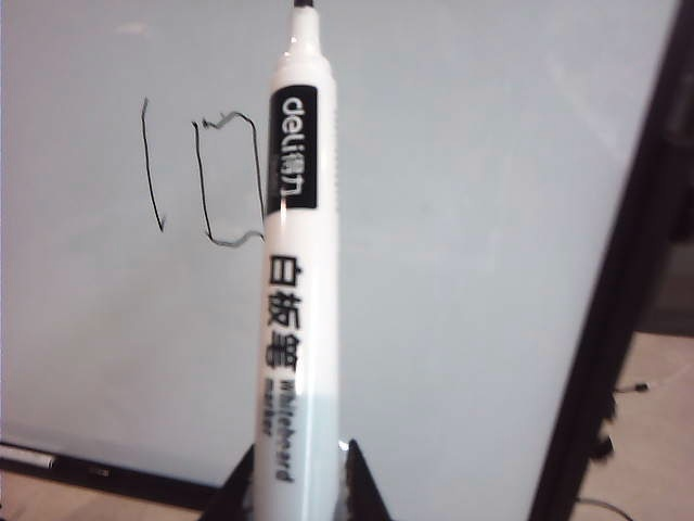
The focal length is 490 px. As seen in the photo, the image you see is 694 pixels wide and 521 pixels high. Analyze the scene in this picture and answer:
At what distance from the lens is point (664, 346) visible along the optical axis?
6.559 feet

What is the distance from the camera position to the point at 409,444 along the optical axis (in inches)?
20.82

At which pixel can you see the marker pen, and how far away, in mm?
(298, 271), 90 mm

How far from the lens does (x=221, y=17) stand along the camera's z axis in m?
0.368

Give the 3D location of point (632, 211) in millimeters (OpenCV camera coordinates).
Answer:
(203, -35, 361)

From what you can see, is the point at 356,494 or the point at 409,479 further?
the point at 409,479

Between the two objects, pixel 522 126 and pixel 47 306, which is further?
pixel 47 306

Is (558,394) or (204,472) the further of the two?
(204,472)

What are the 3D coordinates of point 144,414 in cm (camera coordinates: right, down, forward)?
(-25.3, 18.8, 60.0)

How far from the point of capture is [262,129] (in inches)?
15.82

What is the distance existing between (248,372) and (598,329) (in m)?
0.344

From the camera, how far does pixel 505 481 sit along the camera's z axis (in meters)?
0.523

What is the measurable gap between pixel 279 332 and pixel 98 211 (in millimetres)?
457

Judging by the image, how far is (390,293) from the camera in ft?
1.464

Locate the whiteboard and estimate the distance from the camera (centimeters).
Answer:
[467, 216], 39.7 centimeters

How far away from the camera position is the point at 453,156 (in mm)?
378

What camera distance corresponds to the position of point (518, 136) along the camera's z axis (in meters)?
0.361

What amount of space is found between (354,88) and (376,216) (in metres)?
0.104

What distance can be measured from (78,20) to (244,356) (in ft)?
1.104
